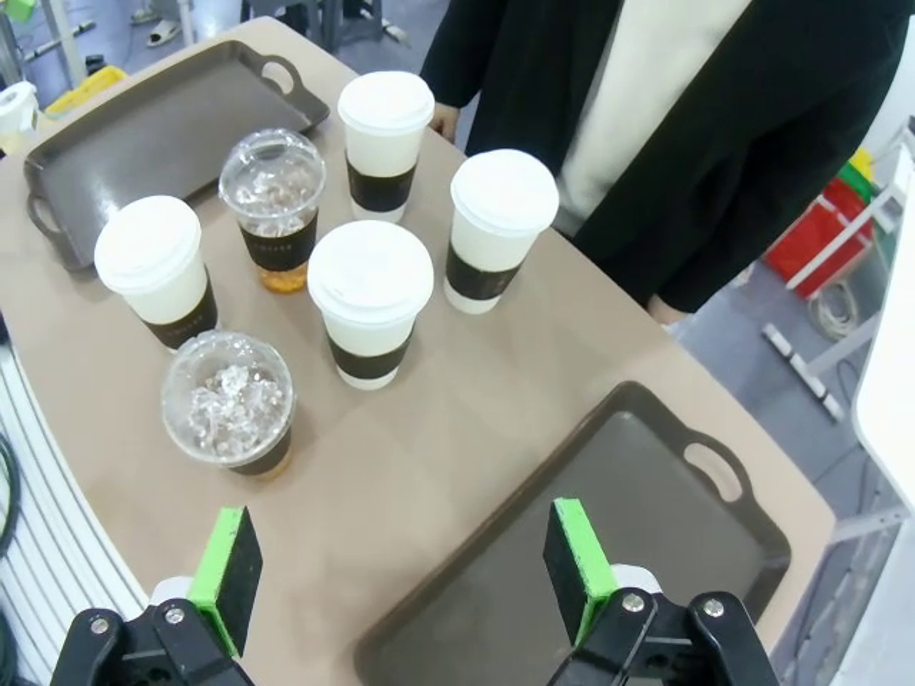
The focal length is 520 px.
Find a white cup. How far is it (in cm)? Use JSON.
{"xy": [503, 189], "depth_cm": 40.7}
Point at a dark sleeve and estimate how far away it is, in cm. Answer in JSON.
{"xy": [792, 163], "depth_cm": 42.2}
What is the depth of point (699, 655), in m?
0.077
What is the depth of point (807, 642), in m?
1.335
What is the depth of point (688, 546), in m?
0.469
